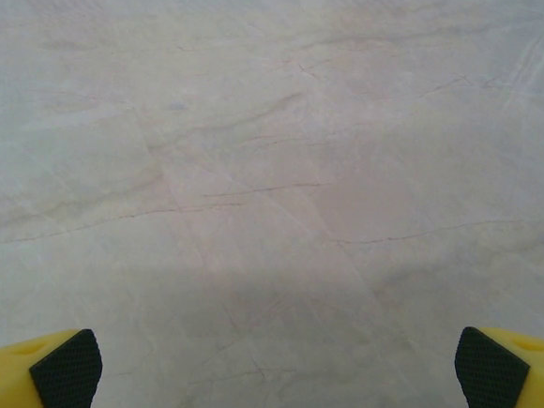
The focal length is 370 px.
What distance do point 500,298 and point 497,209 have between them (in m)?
0.044

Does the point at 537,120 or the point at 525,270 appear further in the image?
the point at 537,120

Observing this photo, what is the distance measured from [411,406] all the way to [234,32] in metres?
0.243

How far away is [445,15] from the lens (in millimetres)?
257

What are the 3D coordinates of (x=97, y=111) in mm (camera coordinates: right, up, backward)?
(-105, 56, -220)

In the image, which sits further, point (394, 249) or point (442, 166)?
point (442, 166)

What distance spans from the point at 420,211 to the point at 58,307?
0.537 ft

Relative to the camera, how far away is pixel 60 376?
78 mm

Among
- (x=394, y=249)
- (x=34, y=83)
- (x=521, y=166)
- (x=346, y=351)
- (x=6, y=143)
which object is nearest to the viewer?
(x=346, y=351)

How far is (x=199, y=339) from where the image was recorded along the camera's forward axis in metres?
0.142

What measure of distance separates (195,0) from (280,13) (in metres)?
0.070

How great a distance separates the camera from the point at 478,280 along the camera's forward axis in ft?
0.495

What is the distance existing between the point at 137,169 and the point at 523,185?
0.193 meters

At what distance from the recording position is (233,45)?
0.819 ft

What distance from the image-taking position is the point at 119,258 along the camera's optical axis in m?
0.163

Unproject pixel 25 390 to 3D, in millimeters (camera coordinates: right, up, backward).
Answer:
(-46, -35, -67)

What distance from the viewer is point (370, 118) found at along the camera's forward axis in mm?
206

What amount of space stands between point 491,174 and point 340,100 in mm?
90

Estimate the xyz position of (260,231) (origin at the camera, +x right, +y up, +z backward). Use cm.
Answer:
(-0.5, -1.2, -16.9)

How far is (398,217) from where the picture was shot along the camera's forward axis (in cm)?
17.0

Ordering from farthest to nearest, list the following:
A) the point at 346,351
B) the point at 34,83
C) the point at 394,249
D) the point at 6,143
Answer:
the point at 34,83 > the point at 6,143 > the point at 394,249 > the point at 346,351

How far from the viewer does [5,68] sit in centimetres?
24.9

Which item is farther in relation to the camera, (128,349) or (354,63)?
(354,63)
